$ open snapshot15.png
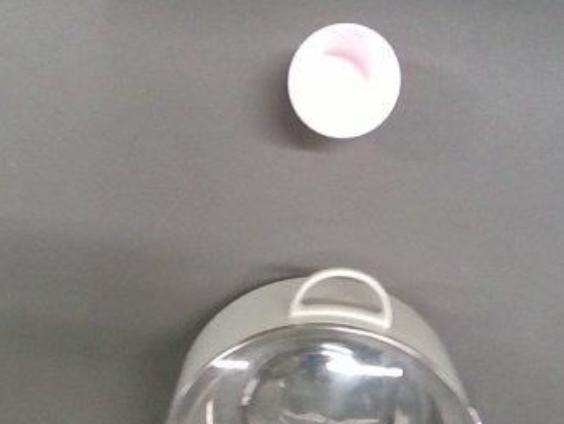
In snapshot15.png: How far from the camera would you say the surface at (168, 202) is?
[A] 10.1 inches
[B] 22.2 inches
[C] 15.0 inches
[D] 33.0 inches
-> B
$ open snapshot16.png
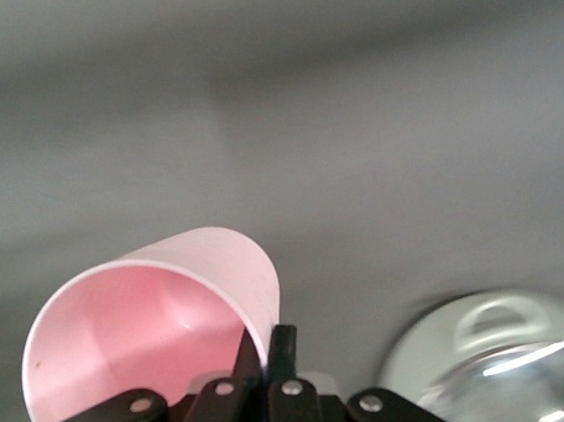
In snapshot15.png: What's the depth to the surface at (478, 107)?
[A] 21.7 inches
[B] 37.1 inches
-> A
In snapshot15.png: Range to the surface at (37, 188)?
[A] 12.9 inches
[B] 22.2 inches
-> B
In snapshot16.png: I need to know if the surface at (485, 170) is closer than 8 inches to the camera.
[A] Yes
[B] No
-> B
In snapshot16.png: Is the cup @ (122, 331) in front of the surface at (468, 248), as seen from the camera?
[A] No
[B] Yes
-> B
